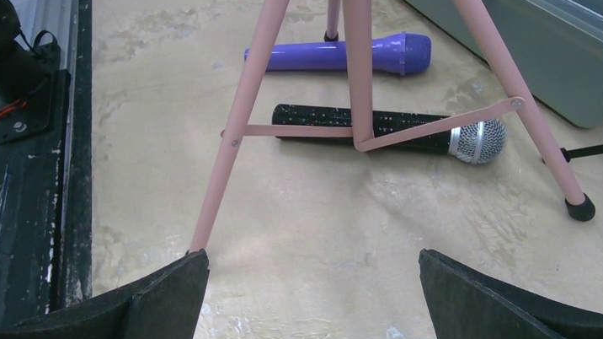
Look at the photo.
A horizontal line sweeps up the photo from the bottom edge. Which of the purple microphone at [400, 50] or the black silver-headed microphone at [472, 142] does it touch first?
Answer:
the black silver-headed microphone
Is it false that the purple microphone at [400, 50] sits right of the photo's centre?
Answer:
no
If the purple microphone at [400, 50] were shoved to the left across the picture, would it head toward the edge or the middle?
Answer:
the middle
